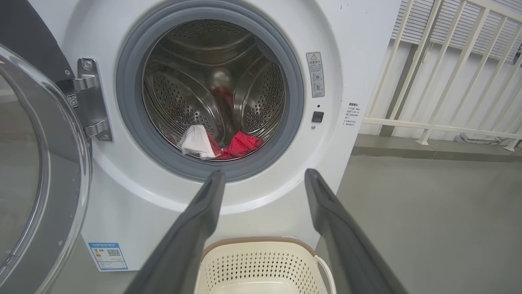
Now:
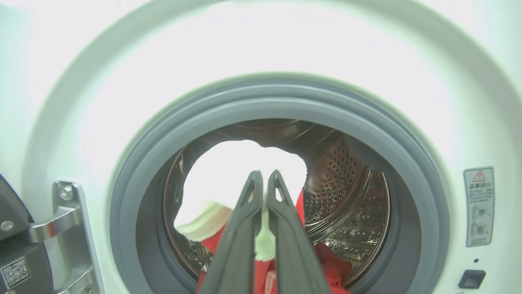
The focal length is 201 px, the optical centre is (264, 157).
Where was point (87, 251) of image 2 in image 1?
[103, 106]
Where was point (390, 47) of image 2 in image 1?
out of view
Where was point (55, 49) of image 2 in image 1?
out of view
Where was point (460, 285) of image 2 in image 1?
[312, 121]
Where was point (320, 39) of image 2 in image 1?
out of view
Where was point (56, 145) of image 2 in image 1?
[78, 34]
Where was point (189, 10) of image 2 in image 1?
out of view
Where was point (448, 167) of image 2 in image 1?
[298, 51]
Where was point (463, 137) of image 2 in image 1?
[303, 35]
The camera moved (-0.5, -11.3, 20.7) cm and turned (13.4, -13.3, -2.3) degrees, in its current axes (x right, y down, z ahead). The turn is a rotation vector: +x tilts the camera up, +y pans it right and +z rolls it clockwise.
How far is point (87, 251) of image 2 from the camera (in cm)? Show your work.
Same point in image 1: (103, 106)
Lens distortion: too large to triangulate
Depth ≈ 21.3 cm
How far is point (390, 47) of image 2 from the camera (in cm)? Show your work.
Same point in image 1: out of view, so can't triangulate
Depth ≈ 14.4 cm
